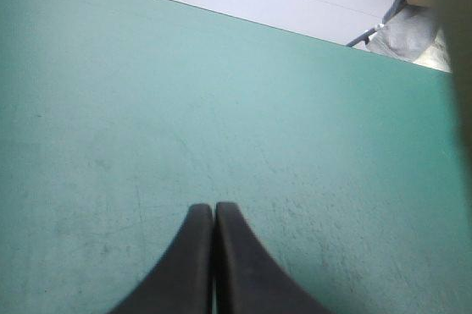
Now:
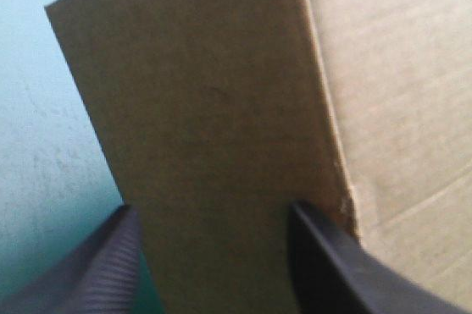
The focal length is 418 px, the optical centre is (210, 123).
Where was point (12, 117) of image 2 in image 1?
[254, 171]
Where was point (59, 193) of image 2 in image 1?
[293, 235]
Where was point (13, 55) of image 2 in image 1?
[249, 123]
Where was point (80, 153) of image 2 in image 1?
[303, 204]
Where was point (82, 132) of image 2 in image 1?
[302, 187]
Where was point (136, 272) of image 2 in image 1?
on the gripper
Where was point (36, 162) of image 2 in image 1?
[274, 208]
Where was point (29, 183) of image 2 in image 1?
[271, 224]
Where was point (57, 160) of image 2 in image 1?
[288, 208]
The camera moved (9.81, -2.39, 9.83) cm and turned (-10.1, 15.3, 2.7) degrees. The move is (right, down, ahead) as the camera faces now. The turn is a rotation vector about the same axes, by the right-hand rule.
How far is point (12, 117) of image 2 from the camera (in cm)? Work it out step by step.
Same point in image 1: (254, 171)
Lens distortion: small
With the camera's turn undone = (254, 171) rotated by (10.1, -15.3, -2.7) degrees = (142, 97)
Disparity in x = 142 − 12 = 130 px
Pixels from centre = 142 − 210 = -68 px
Depth = (focal length × move right − pixels from centre × move ahead) / disparity = (418 × 9.81 − (-68) × 9.83) / 130 = (4100.58 − (-668.44)) / 130 = 4769.02 / 130 = 36.7 cm
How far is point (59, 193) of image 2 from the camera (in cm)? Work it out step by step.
Same point in image 1: (293, 235)
Lens distortion: small
With the camera's turn undone = (293, 235) rotated by (10.1, -15.3, -2.7) degrees = (182, 156)
Disparity in x = 182 − 59 = 123 px
Pixels from centre = 182 − 210 = -28 px
Depth = (focal length × move right − pixels from centre × move ahead) / disparity = (418 × 9.81 − (-28) × 9.83) / 123 = (4100.58 − (-275.24)) / 123 = 4375.82 / 123 = 35.6 cm
